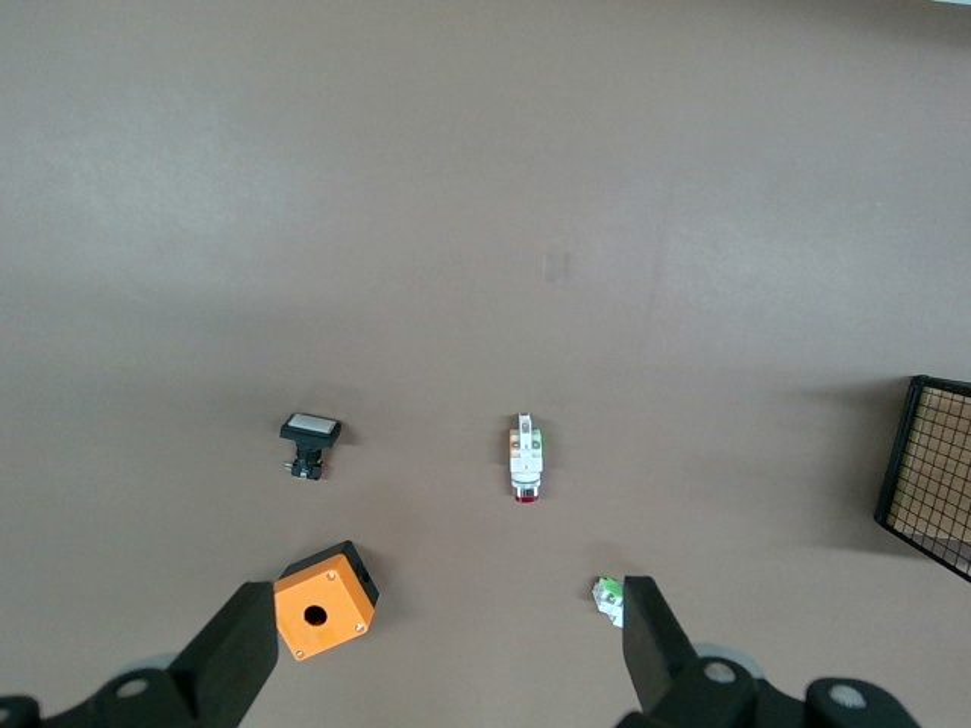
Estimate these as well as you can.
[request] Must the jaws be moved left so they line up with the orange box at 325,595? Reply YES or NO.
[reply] YES.
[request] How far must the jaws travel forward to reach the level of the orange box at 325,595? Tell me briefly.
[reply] The axial distance from the jaws to the orange box at 325,595 is 14.4 inches.
